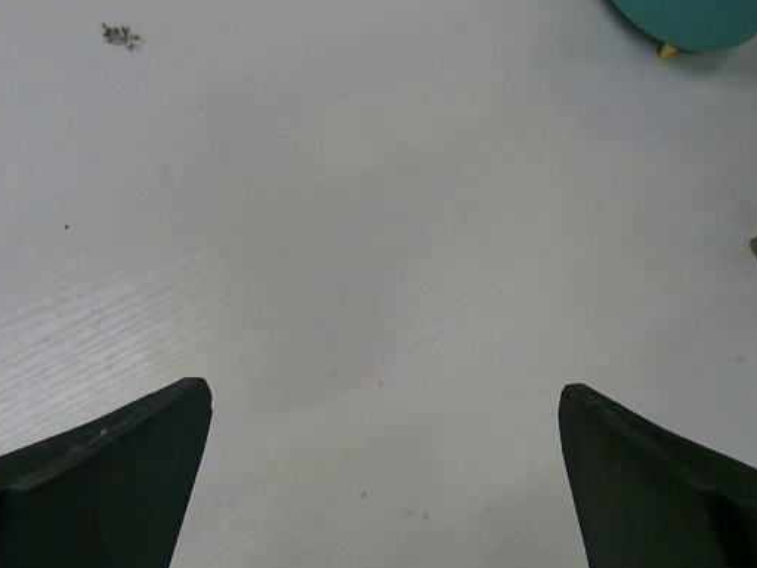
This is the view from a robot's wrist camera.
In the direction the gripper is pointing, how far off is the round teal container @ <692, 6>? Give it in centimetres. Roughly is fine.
30 centimetres.
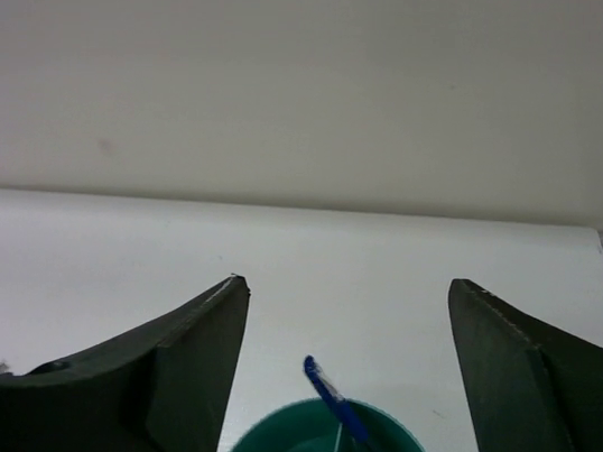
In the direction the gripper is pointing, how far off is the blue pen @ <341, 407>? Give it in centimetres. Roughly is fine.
2 centimetres.
